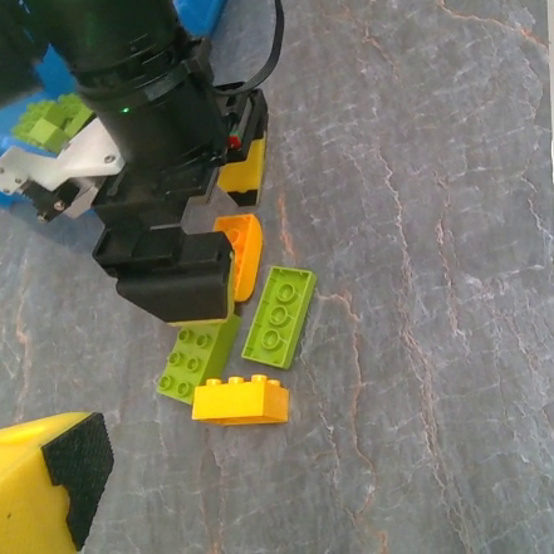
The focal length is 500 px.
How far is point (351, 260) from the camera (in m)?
0.330
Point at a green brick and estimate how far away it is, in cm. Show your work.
Pixel: (270, 346)
Opposite edges: (265, 363), (294, 270)
Size in the image = sqrt((294 - 265)^2 + (363 - 270)^2) = 97 px
Physical size: about 6.4 cm
Distance = focal length * physical size / size in the image = 500 * 6.4 / 97 = 33.0 cm
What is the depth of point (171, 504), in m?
0.307
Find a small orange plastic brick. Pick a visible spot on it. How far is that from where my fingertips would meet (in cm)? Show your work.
Where the fingertips would meet: at (348, 436), depth: about 9.4 cm
Small orange plastic brick: at (243, 228), depth: about 34.8 cm
Ahead = object depth - fingertip depth = 34.8 - 9.4 = 25.4 cm
Right of the fingertips: about -7.1 cm
Down from the fingertips: about -5.3 cm
Total distance = sqrt(ahead^2 + right^2 + down^2) = sqrt(25.4^2 + (-7.1)^2 + (-5.3)^2) = 26.9 cm
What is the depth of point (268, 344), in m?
0.318
